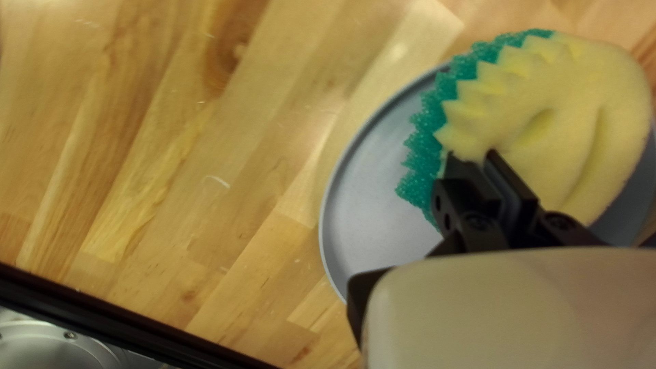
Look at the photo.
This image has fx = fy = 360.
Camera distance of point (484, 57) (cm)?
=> It's 15.0 centimetres away.
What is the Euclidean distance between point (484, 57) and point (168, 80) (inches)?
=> It comes to 7.1 inches.
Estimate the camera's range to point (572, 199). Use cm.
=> Its depth is about 16.9 centimetres.
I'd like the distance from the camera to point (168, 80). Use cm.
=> 22.6 centimetres.
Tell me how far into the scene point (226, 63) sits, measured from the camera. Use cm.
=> It's 22.5 centimetres away.
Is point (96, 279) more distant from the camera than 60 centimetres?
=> no
